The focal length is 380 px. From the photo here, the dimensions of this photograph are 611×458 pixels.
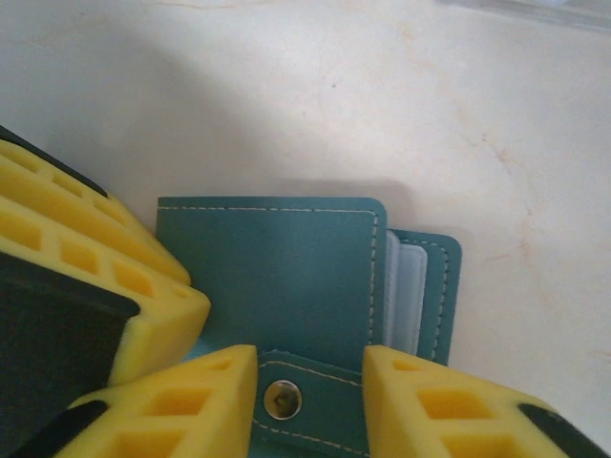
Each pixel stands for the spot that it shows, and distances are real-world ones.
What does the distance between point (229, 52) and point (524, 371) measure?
12.4 cm

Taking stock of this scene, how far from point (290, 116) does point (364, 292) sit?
5.4cm

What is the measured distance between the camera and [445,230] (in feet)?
0.34

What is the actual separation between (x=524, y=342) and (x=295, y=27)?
0.360 ft

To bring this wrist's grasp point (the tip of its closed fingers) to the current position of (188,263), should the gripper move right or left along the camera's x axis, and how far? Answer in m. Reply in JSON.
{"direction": "left", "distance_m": 0.033}

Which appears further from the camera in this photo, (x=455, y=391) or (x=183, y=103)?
(x=183, y=103)

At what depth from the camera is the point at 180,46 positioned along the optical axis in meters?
0.11

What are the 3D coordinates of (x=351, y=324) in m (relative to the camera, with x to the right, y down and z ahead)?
(0.012, 0.024, 0.096)

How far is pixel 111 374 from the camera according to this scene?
6.3cm

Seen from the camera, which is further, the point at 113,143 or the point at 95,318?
the point at 113,143

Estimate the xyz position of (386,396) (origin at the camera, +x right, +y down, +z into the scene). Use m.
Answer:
(0.015, 0.031, 0.069)

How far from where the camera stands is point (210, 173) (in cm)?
11.1

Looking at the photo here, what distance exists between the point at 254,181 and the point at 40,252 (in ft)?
0.20

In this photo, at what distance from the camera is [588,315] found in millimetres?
101

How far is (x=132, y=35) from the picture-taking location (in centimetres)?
11.2

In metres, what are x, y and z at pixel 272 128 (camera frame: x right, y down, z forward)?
(-0.009, -0.029, 0.109)

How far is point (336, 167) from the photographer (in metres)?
0.11

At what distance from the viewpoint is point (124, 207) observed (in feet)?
0.37

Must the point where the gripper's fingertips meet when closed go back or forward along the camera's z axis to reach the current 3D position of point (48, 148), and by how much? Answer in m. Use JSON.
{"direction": "forward", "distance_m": 0.022}

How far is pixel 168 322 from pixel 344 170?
6.2cm

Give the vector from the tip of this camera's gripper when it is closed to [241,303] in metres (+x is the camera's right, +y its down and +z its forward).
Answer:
(-0.018, -0.013, 0.008)

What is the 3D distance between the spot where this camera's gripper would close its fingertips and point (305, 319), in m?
0.01

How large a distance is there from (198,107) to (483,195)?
0.09m

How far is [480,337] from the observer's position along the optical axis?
105 mm
